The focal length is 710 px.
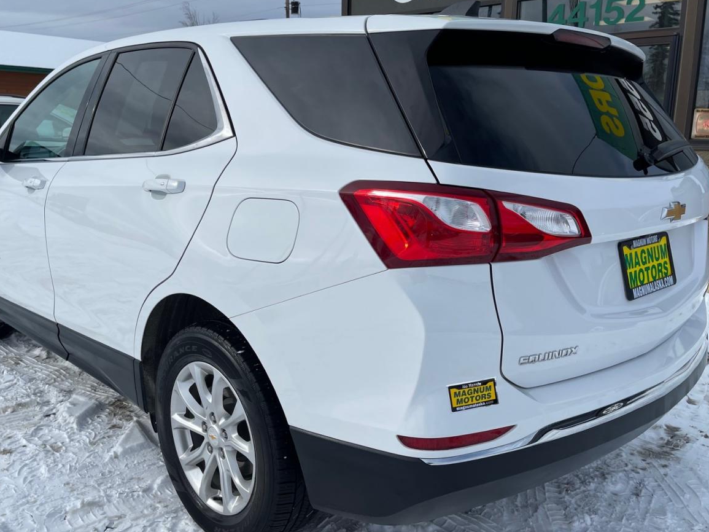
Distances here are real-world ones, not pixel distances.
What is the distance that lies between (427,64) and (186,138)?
100cm

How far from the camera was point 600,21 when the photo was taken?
28.1 ft

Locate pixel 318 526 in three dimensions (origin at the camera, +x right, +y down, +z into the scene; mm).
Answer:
(-139, 992, 2692)

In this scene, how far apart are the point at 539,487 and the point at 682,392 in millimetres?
790

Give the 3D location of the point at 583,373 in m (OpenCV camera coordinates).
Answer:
(0.67, 0.31, 2.08)

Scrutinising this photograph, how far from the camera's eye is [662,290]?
7.81 ft

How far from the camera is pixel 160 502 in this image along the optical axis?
2.80 m

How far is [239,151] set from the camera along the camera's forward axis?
2317mm

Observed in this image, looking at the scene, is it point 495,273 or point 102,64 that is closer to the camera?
point 495,273

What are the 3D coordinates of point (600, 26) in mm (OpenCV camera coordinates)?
(2944, -2879, 8581)

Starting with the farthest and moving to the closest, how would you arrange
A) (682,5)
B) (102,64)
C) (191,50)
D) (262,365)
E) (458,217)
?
1. (682,5)
2. (102,64)
3. (191,50)
4. (262,365)
5. (458,217)

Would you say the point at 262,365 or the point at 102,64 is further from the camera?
the point at 102,64

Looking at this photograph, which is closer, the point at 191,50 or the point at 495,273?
the point at 495,273

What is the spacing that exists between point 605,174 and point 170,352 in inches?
62.1

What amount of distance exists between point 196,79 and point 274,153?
639 mm

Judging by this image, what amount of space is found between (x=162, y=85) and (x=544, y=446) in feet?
6.44

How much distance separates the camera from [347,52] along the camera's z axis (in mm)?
2156

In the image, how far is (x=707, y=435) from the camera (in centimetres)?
350

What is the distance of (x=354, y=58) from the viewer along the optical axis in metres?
2.13

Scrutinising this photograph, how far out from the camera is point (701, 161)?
9.48 ft

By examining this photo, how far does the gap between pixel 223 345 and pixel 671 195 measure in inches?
61.0

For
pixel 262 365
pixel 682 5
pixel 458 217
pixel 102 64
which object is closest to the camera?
pixel 458 217

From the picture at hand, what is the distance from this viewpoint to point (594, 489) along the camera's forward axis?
2.98 meters
